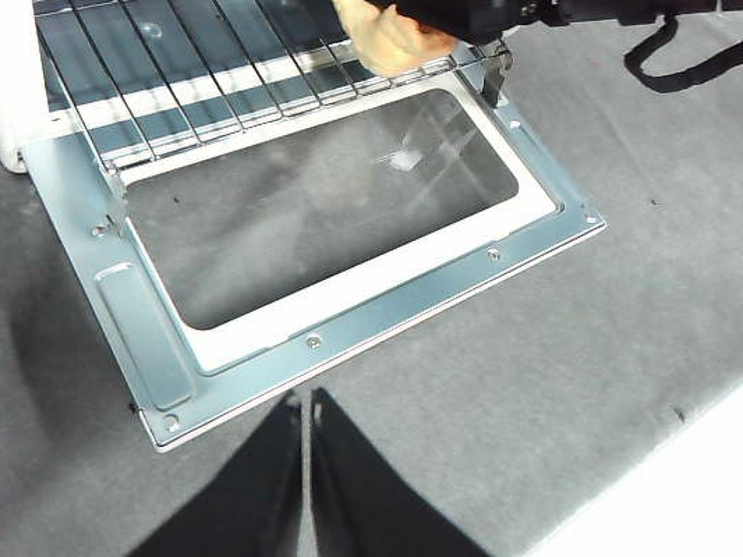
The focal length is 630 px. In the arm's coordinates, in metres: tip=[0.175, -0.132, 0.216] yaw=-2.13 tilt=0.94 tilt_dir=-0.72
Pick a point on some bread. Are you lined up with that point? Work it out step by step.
Bread: pixel (391, 41)
Going straight down, the gripper lands at: (214, 551)
Offset right in the image ≈ 0.061 m
Offset up in the image ≈ 0.222 m
Image right, in the arm's axes = (cos(yaw), sin(yaw)) = (cos(-2.13), sin(-2.13)) = (-0.531, -0.848)
Image up, in the arm's axes = (-sin(yaw), cos(yaw)) = (0.848, -0.531)
Move = offset right · image right + offset up · image up = 0.061 · (-0.531, -0.848) + 0.222 · (0.848, -0.531) = (0.156, -0.170) m
New position = tip + move = (0.175, -0.132) + (0.156, -0.170) = (0.331, -0.302) m
Distance to move = √(0.156² + (-0.170)²) = 0.231 m
Lined up (within 0.02 m)? 0.231 ≥ 0.02, so no
